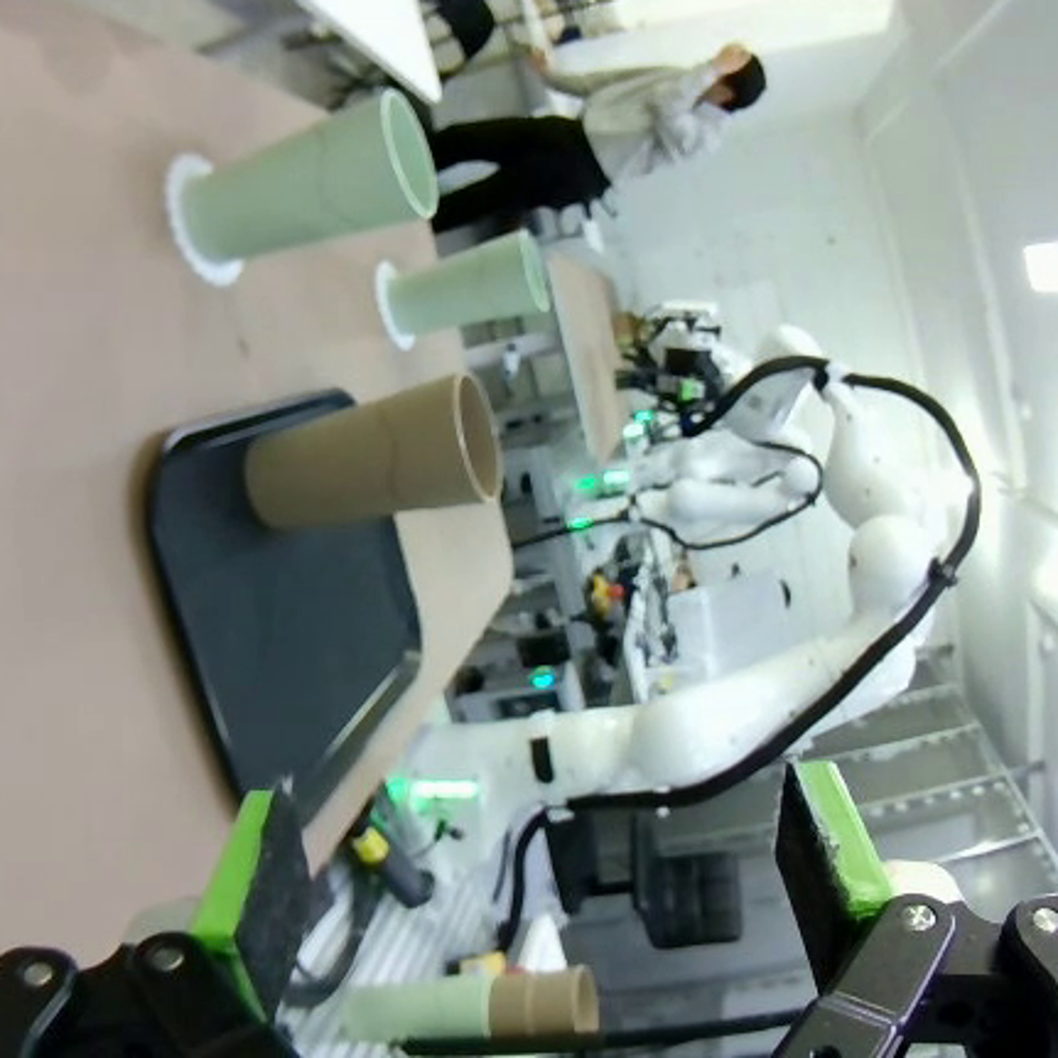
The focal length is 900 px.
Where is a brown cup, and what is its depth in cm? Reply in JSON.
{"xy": [371, 462], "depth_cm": 55.7}
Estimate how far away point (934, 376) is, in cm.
452.8
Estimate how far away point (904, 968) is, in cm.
7.8
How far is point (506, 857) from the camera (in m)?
1.25
